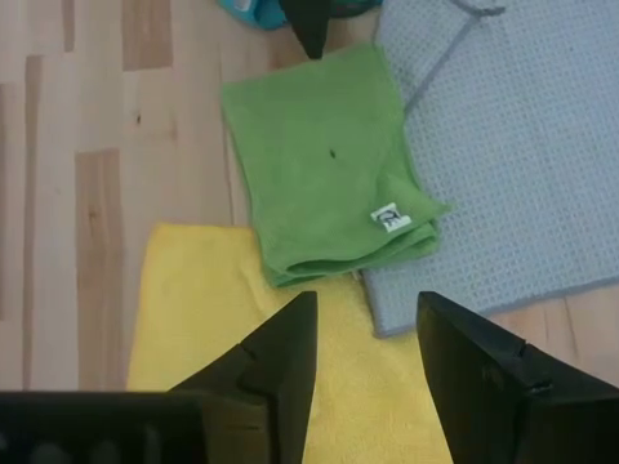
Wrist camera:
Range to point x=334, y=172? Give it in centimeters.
33.9
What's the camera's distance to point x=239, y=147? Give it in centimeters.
35.8
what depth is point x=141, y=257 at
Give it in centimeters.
35.5
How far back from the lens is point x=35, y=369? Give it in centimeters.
33.9
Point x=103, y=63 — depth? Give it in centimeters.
39.1
